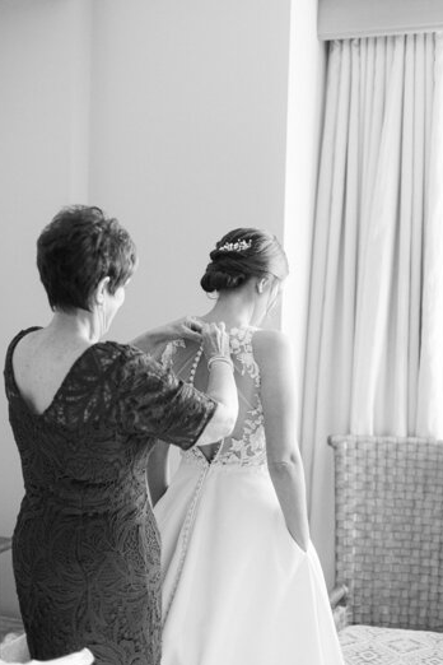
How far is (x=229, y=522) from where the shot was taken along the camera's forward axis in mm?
2514

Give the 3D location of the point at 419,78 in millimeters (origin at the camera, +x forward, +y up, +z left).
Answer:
(3519, 872, -680)

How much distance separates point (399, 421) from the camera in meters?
3.53

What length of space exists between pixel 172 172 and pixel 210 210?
20cm

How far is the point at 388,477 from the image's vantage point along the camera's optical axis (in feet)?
11.1

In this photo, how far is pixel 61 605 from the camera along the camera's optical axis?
202 cm

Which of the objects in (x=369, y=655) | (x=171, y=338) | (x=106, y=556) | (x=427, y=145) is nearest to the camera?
(x=106, y=556)

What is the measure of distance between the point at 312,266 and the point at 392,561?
1.06 m

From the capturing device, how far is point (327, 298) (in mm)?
3627

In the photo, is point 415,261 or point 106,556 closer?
point 106,556

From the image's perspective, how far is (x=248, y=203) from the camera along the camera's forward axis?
3454mm

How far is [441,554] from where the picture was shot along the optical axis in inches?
131

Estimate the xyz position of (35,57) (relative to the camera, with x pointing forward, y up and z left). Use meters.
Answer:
(3.63, 0.97, 0.66)

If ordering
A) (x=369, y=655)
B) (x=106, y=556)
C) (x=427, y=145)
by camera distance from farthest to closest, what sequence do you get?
(x=427, y=145)
(x=369, y=655)
(x=106, y=556)

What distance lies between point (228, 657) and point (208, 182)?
169 cm

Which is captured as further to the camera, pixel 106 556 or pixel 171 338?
pixel 171 338

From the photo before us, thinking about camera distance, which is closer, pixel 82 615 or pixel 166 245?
pixel 82 615

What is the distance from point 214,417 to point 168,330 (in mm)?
496

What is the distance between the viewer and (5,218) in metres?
3.70

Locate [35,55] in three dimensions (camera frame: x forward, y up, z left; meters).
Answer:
(3.63, 0.98, 0.66)

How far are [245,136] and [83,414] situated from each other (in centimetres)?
177

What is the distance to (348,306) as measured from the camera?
361 cm

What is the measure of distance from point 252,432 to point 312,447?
3.85 feet
